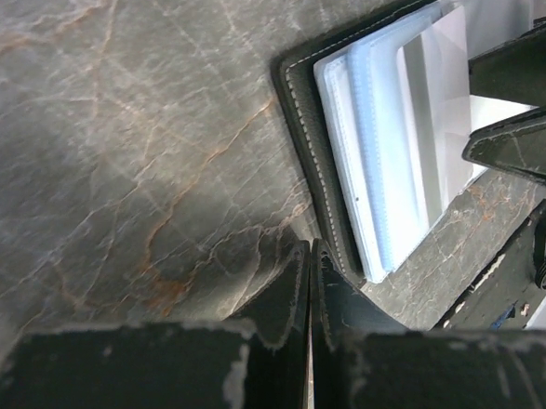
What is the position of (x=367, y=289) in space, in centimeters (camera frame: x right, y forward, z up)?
(4.5, 18.6, -4.0)

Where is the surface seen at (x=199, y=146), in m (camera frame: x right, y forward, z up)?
(-0.021, 0.117, 0.017)

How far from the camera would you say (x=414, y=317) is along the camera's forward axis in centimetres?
22.1

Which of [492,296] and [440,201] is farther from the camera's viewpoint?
[492,296]

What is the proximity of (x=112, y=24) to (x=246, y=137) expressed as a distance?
0.046 metres

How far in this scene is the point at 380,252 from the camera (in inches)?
6.34

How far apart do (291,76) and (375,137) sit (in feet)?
0.119

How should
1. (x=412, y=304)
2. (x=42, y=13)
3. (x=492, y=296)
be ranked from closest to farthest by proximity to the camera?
(x=42, y=13)
(x=412, y=304)
(x=492, y=296)

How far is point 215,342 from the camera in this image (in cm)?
3.4

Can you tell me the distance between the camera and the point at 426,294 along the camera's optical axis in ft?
0.730

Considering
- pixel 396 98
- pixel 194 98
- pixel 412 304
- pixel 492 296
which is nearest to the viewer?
pixel 194 98

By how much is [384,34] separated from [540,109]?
60 mm

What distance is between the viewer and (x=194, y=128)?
11.5 centimetres

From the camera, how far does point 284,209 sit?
0.467ft

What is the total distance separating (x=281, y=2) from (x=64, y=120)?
6.9 centimetres

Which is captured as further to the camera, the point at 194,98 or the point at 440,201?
the point at 440,201

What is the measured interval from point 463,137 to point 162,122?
0.142 meters

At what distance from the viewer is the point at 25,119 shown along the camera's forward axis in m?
0.092

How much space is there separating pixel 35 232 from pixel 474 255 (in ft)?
0.785

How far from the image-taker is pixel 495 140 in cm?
13.9

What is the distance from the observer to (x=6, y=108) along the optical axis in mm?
90

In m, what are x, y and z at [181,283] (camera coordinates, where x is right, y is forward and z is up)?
(-0.027, 0.126, -0.024)

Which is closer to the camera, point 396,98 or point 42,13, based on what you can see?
point 42,13
